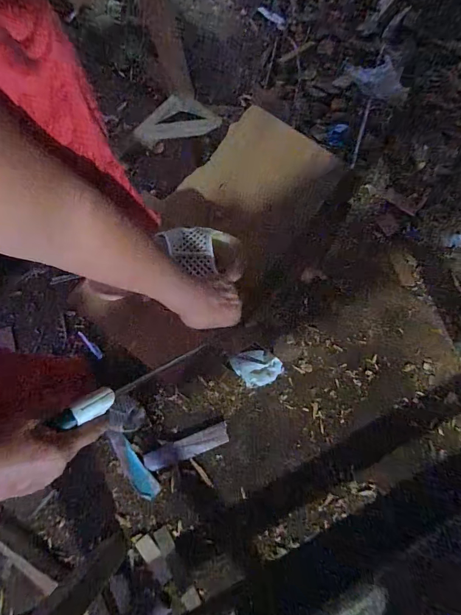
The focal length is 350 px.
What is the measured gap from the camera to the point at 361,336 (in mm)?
1010

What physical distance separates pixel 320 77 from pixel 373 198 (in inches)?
18.92

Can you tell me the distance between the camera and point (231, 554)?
0.88m

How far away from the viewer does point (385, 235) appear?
1.13 meters

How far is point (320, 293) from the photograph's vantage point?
1.04m

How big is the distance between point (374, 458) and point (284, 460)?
235 millimetres

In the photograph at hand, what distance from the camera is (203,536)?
2.970ft

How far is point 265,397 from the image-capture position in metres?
0.98

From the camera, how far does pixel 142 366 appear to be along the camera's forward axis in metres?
1.01

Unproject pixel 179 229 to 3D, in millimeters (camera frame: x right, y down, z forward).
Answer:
(-78, -119, 541)

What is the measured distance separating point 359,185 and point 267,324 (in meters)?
0.58

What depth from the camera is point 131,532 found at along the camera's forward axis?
0.92 metres

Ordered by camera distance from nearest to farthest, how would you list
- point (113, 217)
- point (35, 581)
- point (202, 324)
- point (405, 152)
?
point (113, 217) < point (202, 324) < point (35, 581) < point (405, 152)

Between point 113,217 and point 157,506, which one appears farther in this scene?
point 157,506

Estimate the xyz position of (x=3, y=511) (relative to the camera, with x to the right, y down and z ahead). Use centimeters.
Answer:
(-61.0, 54.8, 95.3)

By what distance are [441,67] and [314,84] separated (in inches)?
18.37

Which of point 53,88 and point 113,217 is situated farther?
point 113,217

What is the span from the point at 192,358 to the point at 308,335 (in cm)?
33.9

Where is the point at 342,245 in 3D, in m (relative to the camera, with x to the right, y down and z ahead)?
(0.346, -0.190, 1.091)

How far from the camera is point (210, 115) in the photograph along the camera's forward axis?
69.3cm

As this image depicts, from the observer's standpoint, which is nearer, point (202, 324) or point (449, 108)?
point (202, 324)

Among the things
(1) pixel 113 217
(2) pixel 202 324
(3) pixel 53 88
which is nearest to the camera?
(3) pixel 53 88

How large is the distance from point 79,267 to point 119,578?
0.92 metres
